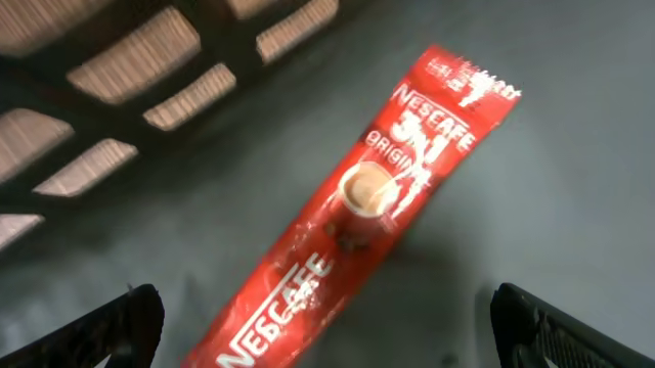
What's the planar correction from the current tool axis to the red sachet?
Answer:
4.0 centimetres right and 4.9 centimetres up.
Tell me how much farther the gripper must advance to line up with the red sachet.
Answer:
About 3.5 centimetres.
